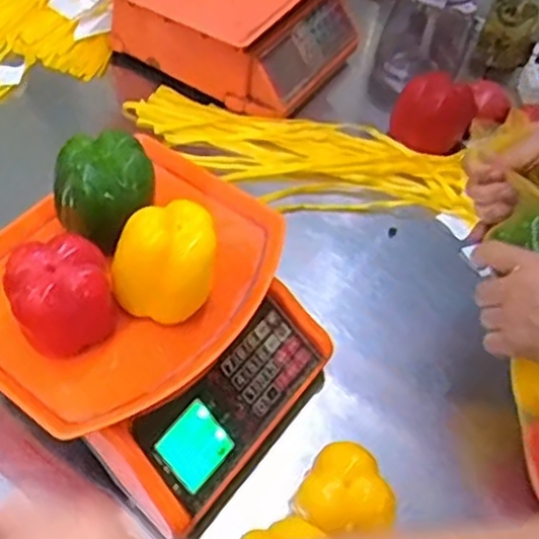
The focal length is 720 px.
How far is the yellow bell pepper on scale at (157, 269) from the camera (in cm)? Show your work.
Edges: (173, 199), (173, 325)
Real size ≈ 9.9 cm
Size in pixels = 325 − 199 = 126 px
Depth = focal length × real size ÷ size in pixels = 720 × 9.9 ÷ 126 = 56.6 cm
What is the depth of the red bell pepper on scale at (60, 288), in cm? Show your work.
Edges: (47, 240), (76, 355)
Real size ≈ 9.2 cm
Size in pixels = √((76 − 47)² + (355 − 240)²) = 119 px
Depth = focal length × real size ÷ size in pixels = 720 × 9.2 ÷ 119 = 55.7 cm
